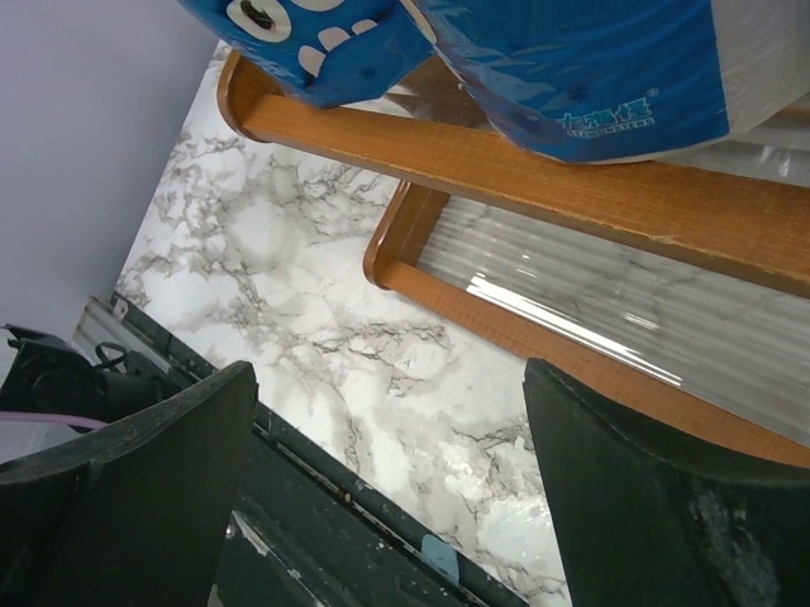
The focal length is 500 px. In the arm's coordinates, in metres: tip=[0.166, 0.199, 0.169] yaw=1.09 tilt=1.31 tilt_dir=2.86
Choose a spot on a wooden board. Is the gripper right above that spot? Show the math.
Wooden board: pixel (738, 226)
Going straight down, the gripper lands at: (570, 426)
Gap right in the image ≈ 0.093 m
Gap up in the image ≈ 0.016 m
Image right, in the arm's axes = (cos(yaw), sin(yaw)) = (cos(1.09), sin(1.09)) = (0.462, 0.887)
Image up, in the arm's axes = (-sin(yaw), cos(yaw)) = (-0.887, 0.462)
Move = gap right × image right + gap up × image up = 0.093 × (0.462, 0.887) + 0.016 × (-0.887, 0.462) = (0.029, 0.090) m
New position = tip + move = (0.166, 0.199) + (0.029, 0.090) = (0.195, 0.289) m
Length of the move = √(0.029² + 0.090²) = 0.095 m
Lined up (within 0.02 m)? 0.095 ≥ 0.02, so no
